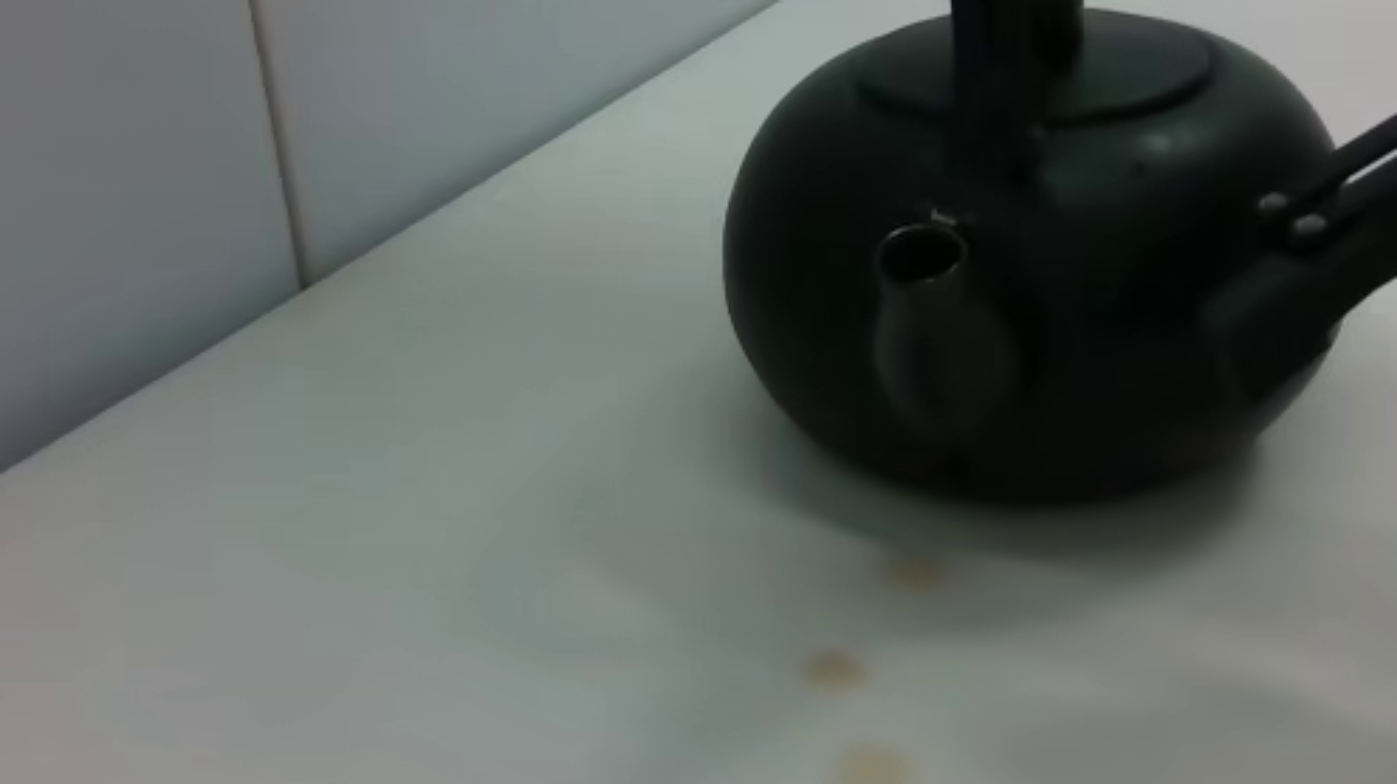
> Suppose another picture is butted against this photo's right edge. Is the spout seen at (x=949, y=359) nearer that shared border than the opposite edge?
yes
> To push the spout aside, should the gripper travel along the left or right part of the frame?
right
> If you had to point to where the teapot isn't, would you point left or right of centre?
left
